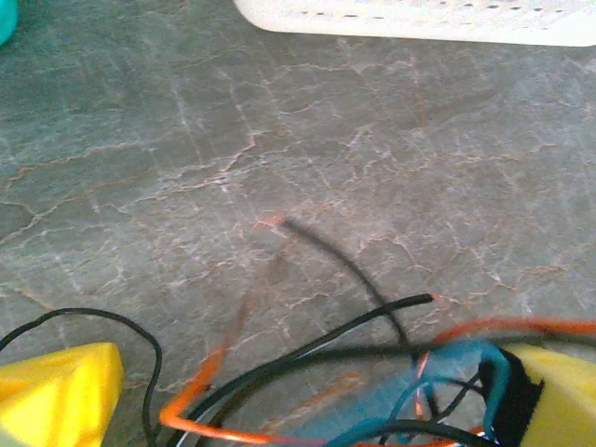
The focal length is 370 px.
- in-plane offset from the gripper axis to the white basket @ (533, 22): 4 in right, then 3 in up
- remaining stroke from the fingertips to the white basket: 4 in
